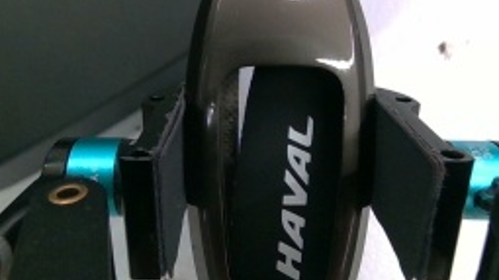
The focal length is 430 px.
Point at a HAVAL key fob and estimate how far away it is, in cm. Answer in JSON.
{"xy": [274, 159], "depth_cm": 8.2}
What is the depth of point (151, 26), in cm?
15.9
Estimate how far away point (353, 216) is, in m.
0.083
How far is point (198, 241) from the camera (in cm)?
8.4
